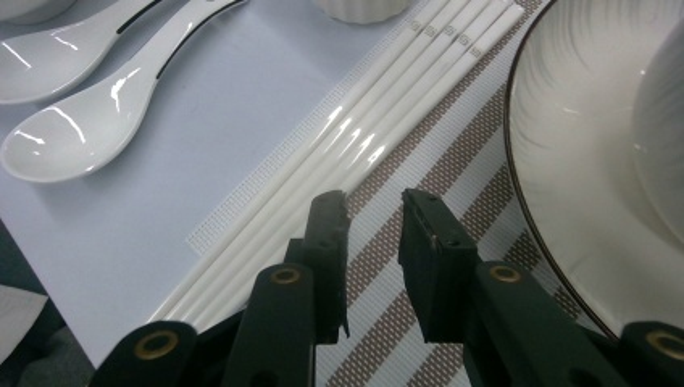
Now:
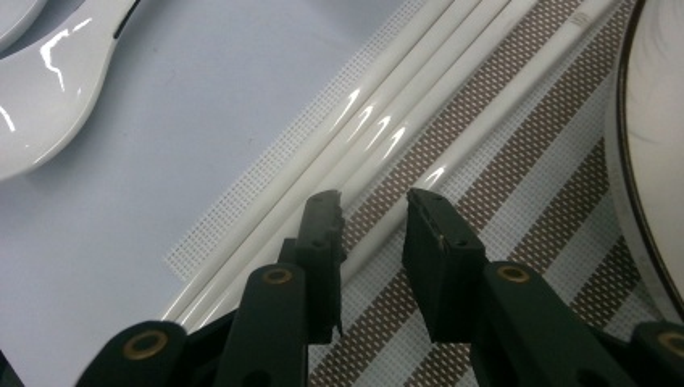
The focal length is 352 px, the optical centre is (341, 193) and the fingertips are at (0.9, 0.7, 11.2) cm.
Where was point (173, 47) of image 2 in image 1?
[198, 85]
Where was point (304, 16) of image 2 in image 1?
[295, 61]
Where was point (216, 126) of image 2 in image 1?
[228, 141]
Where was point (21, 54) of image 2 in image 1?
[91, 89]
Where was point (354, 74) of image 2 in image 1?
[332, 103]
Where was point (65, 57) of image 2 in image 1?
[121, 91]
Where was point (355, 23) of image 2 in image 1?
[333, 65]
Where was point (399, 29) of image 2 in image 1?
[366, 70]
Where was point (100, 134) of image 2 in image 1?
[141, 148]
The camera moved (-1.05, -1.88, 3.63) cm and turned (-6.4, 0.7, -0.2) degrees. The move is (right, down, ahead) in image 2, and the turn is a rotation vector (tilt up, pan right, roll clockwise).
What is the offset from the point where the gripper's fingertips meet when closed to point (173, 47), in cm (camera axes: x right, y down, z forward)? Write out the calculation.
In image 1: (198, 85)
Lens distortion: small
With the camera's turn undone = (198, 85) rotated by (6.4, -0.7, 0.2) degrees = (187, 39)
Shift in x = 187 - 173 = 14 px
Pixels from centre = 187 - 341 = -154 px
Depth = (focal length · move right - pixels from centre · move ahead) / shift = (352 · (-1.05) - (-154) · 3.63) / 14 = (-369.6 - (-559.02)) / 14 = 189.42 / 14 = 13.5 cm
Right of the camera = (x - centre x) · depth / focal length = (173 - 341) · 13.5 / 352 = -6.4 cm
Down from the camera = (y - centre y) · depth / focal length = (47 - 193) · 13.5 / 352 = -5.6 cm
Offset = (right, down, depth) - fingertips = (-6.4, -5.6, 13.5) - (0.9, 0.7, 11.2) = (-7.3, -6.3, 2.3) cm
Between the fingers? no
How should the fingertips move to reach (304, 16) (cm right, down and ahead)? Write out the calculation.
In image 1: (295, 61)
Lens distortion: small
With the camera's turn undone = (295, 61) rotated by (6.4, -0.7, 0.2) degrees = (289, 14)
Shift in x = 289 - 304 = -15 px
Pixels from centre = 289 - 341 = -52 px
Depth = (focal length · move right - pixels from centre · move ahead) / shift = (352 · (-1.05) - (-52) · 3.63) / (-15) = (-369.6 - (-188.76)) / (-15) = -180.84 / (-15) = 12.1 cm
Right of the camera = (x - centre x) · depth / focal length = (304 - 341) · 12.1 / 352 = -1.3 cm
Down from the camera = (y - centre y) · depth / focal length = (16 - 193) · 12.1 / 352 = -6.1 cm
Offset = (right, down, depth) - fingertips = (-1.3, -6.1, 12.1) - (0.9, 0.7, 11.2) = (-2.2, -6.8, 0.9) cm
Between the fingers? no
